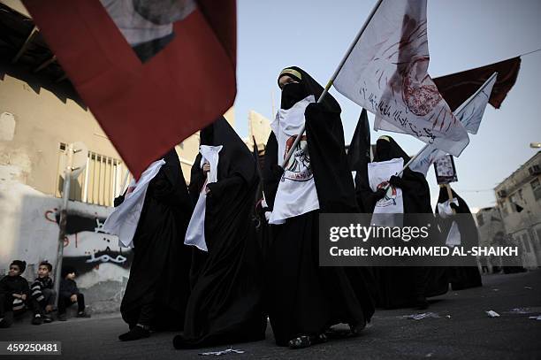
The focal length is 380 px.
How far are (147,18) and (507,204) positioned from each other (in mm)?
39900

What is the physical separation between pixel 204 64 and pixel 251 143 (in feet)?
53.5

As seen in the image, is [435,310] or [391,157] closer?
[435,310]

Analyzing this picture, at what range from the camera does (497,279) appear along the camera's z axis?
1094 cm

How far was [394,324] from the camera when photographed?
3.34 m

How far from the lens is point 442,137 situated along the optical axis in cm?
353

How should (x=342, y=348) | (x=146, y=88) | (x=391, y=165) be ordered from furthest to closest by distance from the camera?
(x=391, y=165)
(x=342, y=348)
(x=146, y=88)

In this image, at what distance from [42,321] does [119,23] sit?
6.76 meters

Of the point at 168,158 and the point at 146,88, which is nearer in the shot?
the point at 146,88

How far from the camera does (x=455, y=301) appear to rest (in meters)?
5.14

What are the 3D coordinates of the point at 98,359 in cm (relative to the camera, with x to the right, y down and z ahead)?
(-108, 113, 238)

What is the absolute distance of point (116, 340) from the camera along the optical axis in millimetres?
3355

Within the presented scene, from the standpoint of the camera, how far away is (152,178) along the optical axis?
3.90m

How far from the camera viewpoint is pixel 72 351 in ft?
9.20

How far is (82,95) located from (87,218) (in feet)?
26.0

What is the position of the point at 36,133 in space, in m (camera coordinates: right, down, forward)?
(-5.15, -1.03, 8.32)

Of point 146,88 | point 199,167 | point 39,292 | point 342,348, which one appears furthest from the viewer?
point 39,292

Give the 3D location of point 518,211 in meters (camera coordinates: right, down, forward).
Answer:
(19.65, 2.52, 29.95)

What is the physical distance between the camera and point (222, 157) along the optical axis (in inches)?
142

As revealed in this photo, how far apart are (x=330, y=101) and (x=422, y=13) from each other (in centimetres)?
112

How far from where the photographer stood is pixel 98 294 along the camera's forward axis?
8.52 m

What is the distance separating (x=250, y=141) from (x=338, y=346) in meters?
15.5

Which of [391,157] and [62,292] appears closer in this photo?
[391,157]
